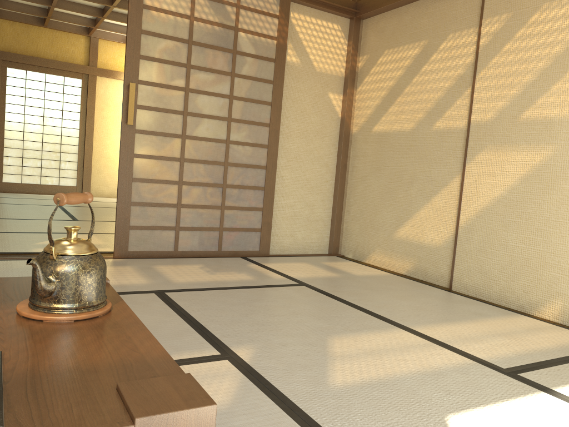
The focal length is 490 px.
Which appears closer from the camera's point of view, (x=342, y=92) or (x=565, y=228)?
(x=565, y=228)

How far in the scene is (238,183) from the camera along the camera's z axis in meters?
4.12

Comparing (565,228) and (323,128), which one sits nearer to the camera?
(565,228)

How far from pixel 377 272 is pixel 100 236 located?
2.56 metres

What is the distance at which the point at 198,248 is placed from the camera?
4.01m

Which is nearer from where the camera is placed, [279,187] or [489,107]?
[489,107]

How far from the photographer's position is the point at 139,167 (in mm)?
3698

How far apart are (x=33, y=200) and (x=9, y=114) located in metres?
1.96

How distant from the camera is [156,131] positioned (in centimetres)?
373

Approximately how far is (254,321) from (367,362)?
0.64 m

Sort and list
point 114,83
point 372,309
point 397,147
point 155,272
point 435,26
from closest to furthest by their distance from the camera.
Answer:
point 372,309
point 155,272
point 435,26
point 397,147
point 114,83

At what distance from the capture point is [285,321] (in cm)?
244

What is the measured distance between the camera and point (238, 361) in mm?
1884

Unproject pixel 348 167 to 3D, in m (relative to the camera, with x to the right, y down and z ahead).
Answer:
(0.61, -0.44, 4.71)

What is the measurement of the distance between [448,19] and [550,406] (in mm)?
2967

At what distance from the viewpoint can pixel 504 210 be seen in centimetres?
324

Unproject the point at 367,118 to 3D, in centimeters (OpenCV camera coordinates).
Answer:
(76, -87, 452)

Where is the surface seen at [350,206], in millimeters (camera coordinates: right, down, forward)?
(631, -66, 4680)

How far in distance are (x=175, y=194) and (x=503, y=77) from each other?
2.50 m

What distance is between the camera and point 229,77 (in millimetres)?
3974

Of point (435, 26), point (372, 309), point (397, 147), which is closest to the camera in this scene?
point (372, 309)

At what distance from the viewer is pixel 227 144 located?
403 centimetres

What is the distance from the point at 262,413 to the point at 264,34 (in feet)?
10.9
